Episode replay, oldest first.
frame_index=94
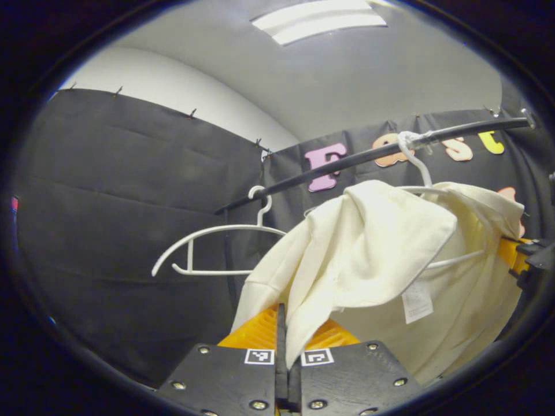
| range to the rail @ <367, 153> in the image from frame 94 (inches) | 9.3 |
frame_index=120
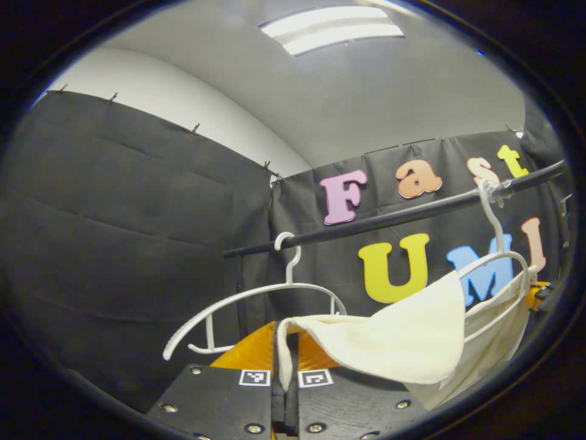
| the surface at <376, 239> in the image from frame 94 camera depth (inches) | 4.5 |
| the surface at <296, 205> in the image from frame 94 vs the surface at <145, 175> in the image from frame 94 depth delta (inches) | 15.2 |
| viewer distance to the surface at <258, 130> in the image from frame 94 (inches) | 88.8 |
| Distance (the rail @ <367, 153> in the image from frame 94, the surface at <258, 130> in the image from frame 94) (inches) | 91.5 |
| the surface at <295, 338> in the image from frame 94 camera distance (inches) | 3.2 |
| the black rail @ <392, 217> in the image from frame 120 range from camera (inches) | 8.6 |
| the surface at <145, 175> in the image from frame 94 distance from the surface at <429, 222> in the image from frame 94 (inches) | 39.9 |
